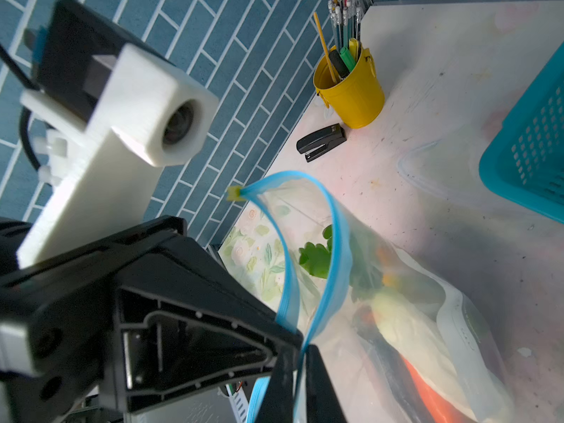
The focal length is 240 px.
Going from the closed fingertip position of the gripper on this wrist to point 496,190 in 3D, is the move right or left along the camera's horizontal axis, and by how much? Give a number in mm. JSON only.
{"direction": "right", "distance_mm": 211}

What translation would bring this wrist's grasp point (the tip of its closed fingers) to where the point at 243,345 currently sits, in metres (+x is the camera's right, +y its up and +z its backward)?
(-0.023, -0.006, -0.021)

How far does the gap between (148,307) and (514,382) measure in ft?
1.24

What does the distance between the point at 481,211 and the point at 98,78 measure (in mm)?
407

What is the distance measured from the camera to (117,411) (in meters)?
0.10

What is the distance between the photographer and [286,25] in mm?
563

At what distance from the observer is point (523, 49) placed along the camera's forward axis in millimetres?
339

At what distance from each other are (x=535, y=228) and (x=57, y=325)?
0.42 m

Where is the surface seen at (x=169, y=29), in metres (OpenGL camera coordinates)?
(-0.205, 0.311, -0.464)

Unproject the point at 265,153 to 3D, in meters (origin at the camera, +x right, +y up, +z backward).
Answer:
(-0.044, 0.151, -0.689)

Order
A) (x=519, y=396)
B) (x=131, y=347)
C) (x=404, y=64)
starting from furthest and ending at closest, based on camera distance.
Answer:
(x=404, y=64)
(x=519, y=396)
(x=131, y=347)

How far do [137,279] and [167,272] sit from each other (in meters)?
0.01

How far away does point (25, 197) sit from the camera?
1.577ft

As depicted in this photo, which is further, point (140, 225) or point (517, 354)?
point (517, 354)

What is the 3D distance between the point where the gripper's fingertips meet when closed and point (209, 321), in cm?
3.7

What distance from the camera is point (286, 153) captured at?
628 millimetres

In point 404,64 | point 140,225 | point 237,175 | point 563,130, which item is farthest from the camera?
point 237,175

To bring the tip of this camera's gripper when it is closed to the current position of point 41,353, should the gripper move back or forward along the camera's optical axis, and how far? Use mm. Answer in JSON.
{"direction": "back", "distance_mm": 21}

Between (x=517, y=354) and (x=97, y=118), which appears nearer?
(x=97, y=118)

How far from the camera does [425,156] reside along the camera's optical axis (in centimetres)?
38.6

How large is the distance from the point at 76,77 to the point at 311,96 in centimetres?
66.8

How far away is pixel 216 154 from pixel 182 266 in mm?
545

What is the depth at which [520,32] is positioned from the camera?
1.144ft

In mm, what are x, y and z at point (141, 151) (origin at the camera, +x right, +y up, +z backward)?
(-48, 19, -85)

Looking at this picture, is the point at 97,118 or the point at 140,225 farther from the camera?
the point at 140,225

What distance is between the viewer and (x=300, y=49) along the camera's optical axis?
604mm

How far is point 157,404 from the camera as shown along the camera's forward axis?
0.10 metres
